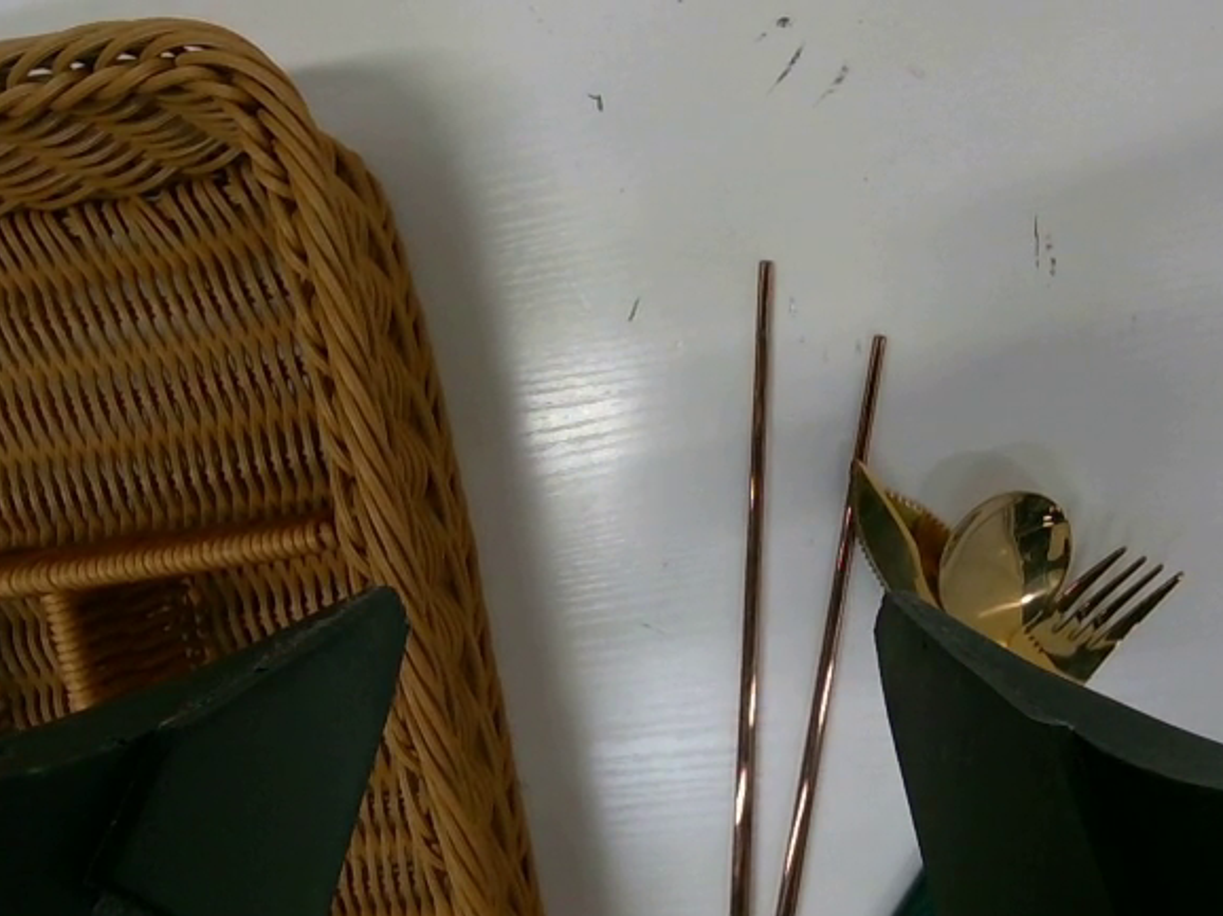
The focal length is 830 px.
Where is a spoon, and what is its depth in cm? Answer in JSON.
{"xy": [1010, 555], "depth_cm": 21.6}
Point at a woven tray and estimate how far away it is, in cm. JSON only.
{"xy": [214, 445], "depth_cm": 26.4}
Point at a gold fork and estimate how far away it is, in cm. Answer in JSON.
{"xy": [1080, 629], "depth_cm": 24.4}
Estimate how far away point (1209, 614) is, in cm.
24.2
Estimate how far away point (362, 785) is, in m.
0.131
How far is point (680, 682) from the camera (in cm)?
26.5
